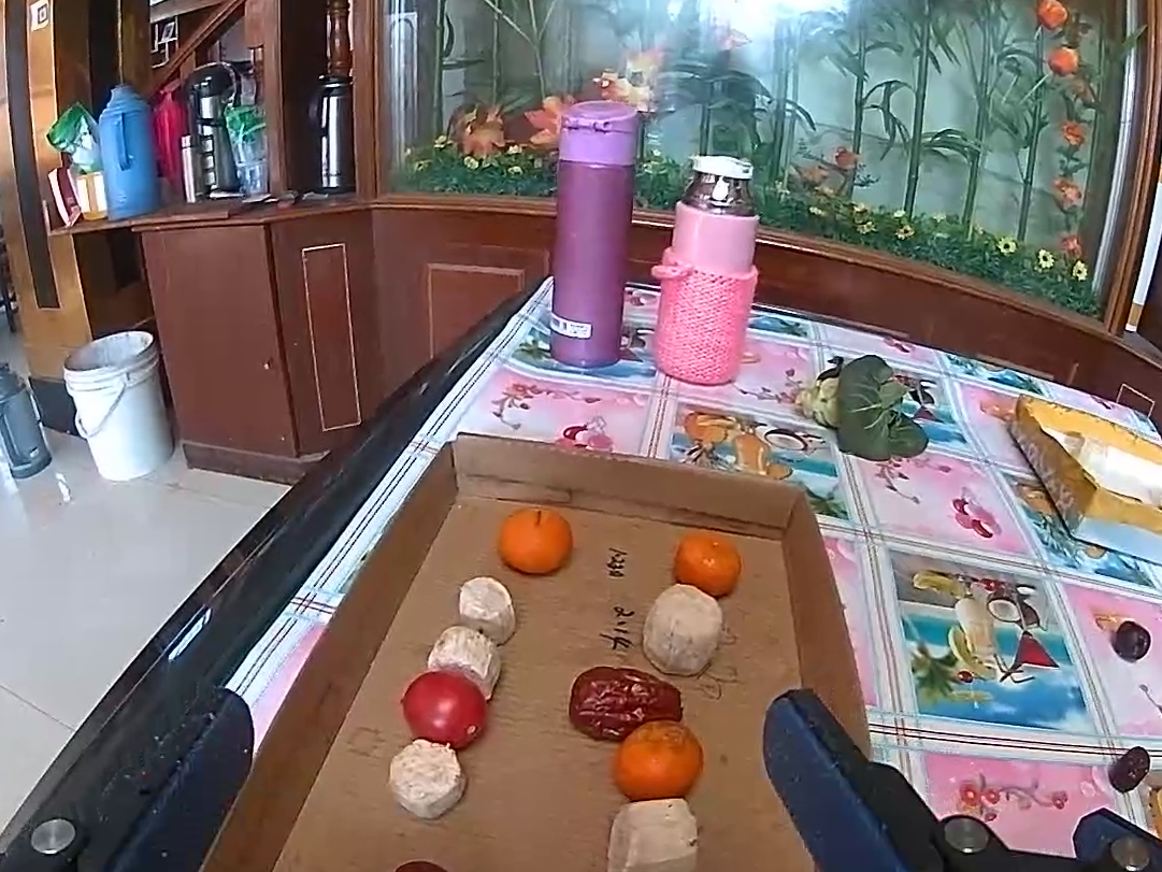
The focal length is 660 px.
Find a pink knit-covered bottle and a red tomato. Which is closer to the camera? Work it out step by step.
Pink knit-covered bottle: pixel (707, 286), depth ≈ 47.9 cm
Red tomato: pixel (445, 705), depth ≈ 23.5 cm
Comparison: 23.5 < 47.9
Closer: red tomato
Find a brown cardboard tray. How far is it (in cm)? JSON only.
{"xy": [823, 642], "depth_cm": 26.6}
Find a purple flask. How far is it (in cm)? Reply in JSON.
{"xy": [591, 234], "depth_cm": 49.2}
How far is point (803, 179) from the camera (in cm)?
119.3
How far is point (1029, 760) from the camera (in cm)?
22.6
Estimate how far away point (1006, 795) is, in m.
0.21
